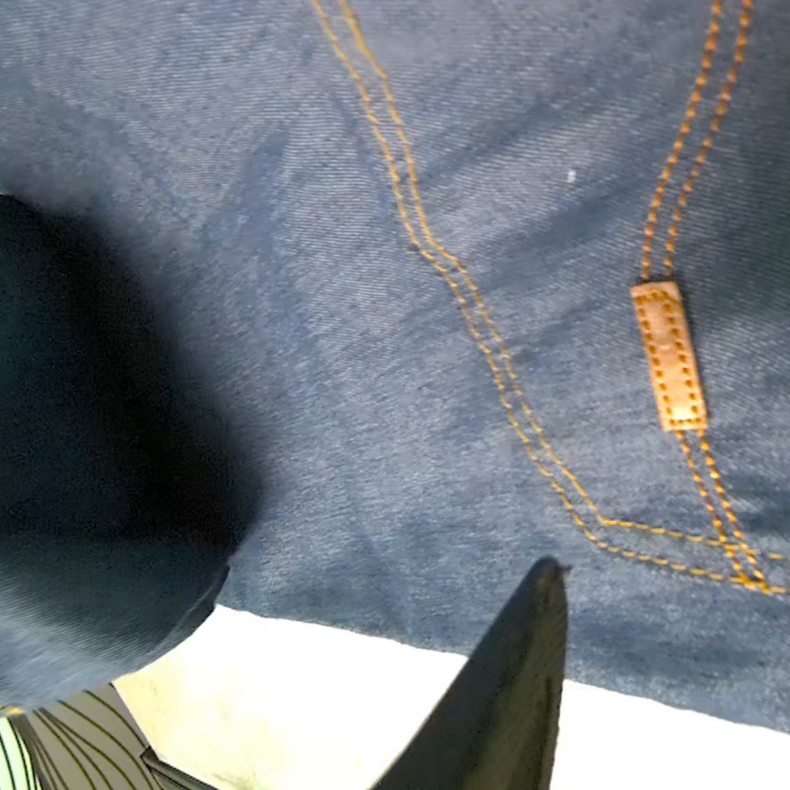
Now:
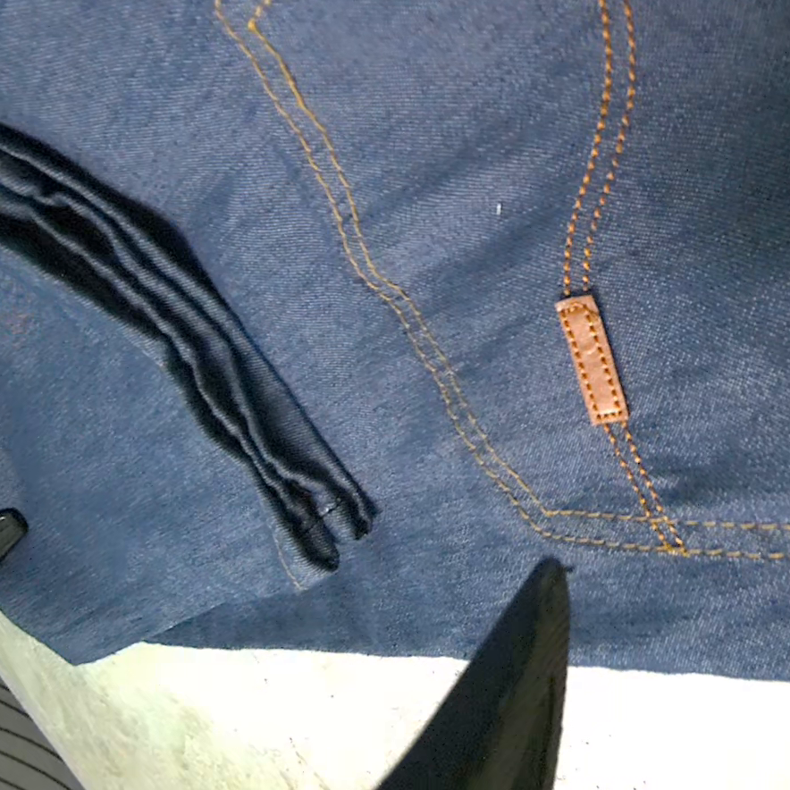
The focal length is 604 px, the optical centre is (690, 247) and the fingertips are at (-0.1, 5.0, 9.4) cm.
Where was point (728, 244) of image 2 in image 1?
out of view
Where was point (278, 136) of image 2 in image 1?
[336, 82]
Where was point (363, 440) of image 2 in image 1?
[405, 419]
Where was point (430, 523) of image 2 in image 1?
[472, 514]
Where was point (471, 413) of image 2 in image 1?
[526, 402]
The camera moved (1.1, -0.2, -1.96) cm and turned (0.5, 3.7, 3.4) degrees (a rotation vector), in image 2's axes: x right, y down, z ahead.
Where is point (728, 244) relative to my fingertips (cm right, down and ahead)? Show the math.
In image 1: out of view, so can't triangulate
Depth ~ 11.4 cm
Right of the camera = (x - centre x) * depth / focal length = (728 - 690) * 11.4 / 604 = 0.7 cm
Down from the camera = (y - centre y) * depth / focal length = (244 - 247) * 11.4 / 604 = -0.1 cm
Offset = (right, down, depth) - fingertips = (0.7, -0.1, 11.4) - (-0.1, 5.0, 9.4) = (0.8, -5.1, 2.0) cm
If I closed now, would that point be between the fingertips? no
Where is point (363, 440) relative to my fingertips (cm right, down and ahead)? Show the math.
In image 1: (405, 419)
Lens distortion: small, but non-square pixels can throw off triangulation
Depth ~ 18.2 cm
Right of the camera ~ -9.9 cm
Down from the camera ~ 5.5 cm
Offset = (right, down, depth) - fingertips = (-9.9, 5.5, 18.2) - (-0.1, 5.0, 9.4) = (-9.8, 0.5, 8.8) cm
If I closed now, would that point be between the fingertips? no
